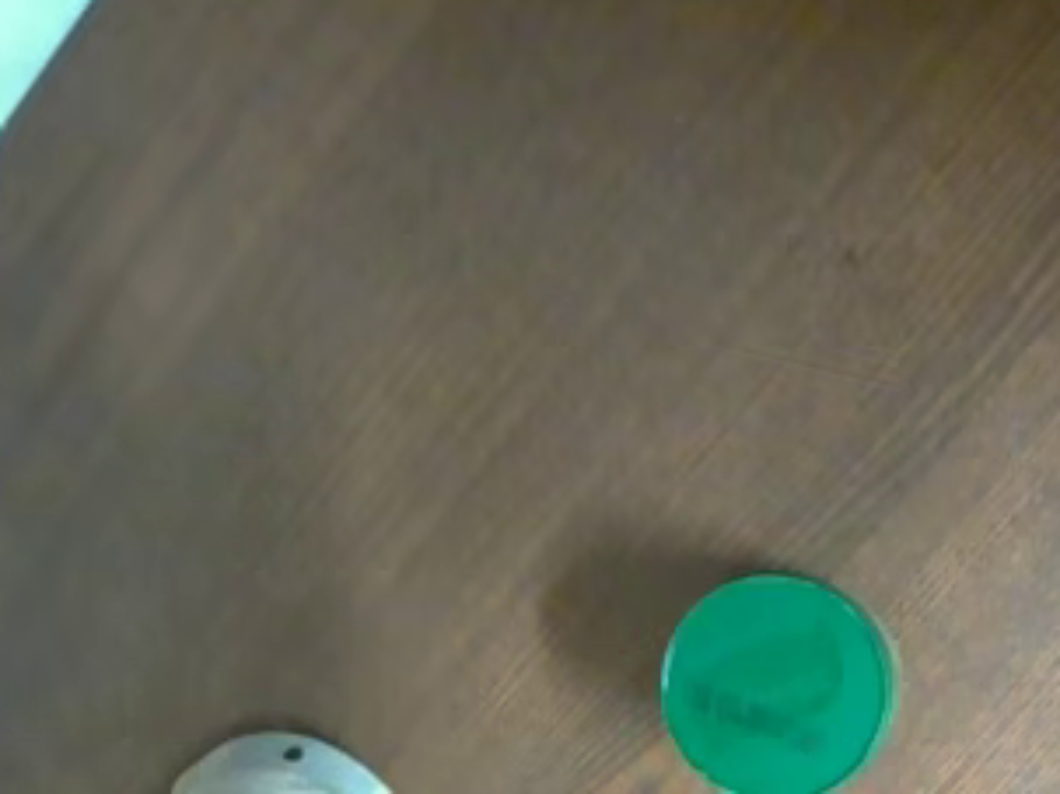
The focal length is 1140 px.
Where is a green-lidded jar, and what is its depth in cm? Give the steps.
Position in the image: (781, 669)
Edge pixels: (696, 605), (859, 768)
Apparent span = √((859 - 696)² + (768 - 605)²) = 231 px
Actual span ≈ 6.6 cm
Depth = focal length · actual span / apparent span = 1140 · 6.6 / 231 = 32.6 cm
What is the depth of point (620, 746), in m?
0.424
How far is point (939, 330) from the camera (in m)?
0.409
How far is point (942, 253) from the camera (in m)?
0.411
